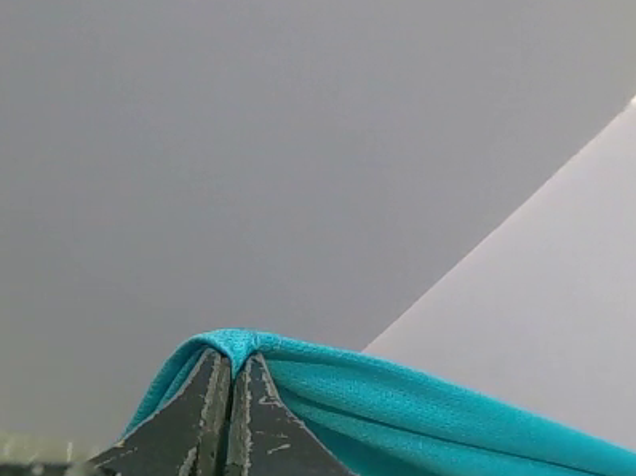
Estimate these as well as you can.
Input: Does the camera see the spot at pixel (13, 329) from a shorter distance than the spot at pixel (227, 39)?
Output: No.
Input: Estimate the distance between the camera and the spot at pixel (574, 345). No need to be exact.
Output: 34 inches from the camera.
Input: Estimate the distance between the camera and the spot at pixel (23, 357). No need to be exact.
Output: Close to 28 inches.
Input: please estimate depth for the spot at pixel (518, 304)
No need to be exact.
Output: Somewhere near 37 inches.
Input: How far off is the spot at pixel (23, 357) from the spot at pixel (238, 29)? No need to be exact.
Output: Best guess: 18 inches.
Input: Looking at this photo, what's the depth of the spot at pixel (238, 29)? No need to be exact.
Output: Maybe 23 inches.
